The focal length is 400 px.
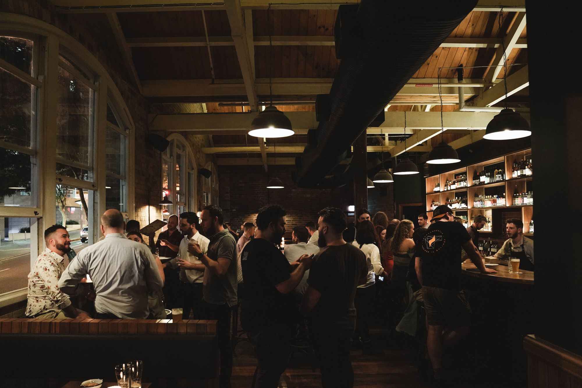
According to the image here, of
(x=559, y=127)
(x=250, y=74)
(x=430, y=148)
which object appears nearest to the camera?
(x=559, y=127)

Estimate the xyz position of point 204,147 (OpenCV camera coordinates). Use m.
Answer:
(-2.65, -1.42, 12.23)

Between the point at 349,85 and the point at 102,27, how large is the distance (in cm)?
393

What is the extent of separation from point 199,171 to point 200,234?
23.3ft

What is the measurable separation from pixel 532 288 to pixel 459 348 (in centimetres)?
103

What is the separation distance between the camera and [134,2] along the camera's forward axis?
424cm

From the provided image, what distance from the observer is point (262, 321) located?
2.41 m

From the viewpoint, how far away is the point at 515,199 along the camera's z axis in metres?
7.48

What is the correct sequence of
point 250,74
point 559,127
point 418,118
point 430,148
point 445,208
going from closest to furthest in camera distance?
1. point 559,127
2. point 445,208
3. point 250,74
4. point 418,118
5. point 430,148

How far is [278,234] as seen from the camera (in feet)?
8.39

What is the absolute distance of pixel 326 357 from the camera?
8.39 feet

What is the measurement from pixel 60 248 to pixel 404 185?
10.7 meters

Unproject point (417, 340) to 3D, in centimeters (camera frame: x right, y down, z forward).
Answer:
(127, 147, 402)

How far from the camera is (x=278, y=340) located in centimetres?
242

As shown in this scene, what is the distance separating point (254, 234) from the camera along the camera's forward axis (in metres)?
2.71

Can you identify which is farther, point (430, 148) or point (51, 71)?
point (430, 148)

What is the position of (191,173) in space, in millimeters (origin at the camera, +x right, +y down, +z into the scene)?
(-2645, -544, 10672)

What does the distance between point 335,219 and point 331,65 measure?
4.94 metres

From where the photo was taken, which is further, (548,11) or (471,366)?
(471,366)

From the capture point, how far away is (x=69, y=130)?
4.74 m

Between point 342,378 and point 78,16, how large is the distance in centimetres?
484

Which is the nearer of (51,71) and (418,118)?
(51,71)

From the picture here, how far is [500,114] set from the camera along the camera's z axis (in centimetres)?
431
